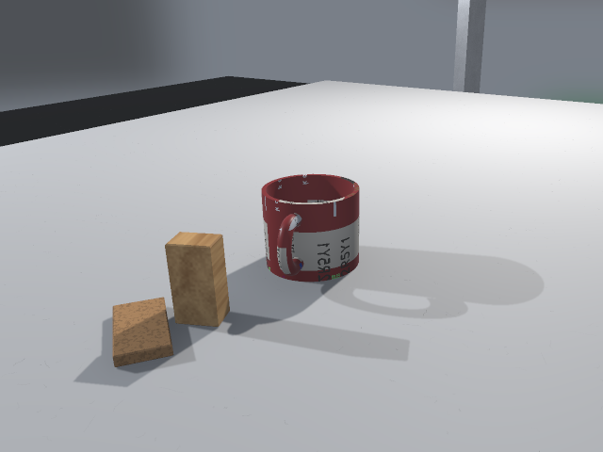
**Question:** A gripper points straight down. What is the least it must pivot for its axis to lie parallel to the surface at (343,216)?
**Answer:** 0 deg

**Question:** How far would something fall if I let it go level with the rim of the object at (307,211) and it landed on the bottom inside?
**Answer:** 5.8 cm

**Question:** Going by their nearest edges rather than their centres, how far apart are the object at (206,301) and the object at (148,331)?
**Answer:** 0.4 cm

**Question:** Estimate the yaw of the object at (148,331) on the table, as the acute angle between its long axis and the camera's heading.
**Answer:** 16 deg

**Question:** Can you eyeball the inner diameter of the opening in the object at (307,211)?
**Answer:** 6.7 cm

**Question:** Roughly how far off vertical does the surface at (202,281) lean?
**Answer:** 0 deg

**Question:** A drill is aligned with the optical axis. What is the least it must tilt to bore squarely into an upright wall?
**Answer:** 22 deg

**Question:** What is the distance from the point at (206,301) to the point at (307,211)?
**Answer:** 9.3 cm

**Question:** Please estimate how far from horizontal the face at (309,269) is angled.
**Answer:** 89 deg

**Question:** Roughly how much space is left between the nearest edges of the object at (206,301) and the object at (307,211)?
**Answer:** 3.6 cm

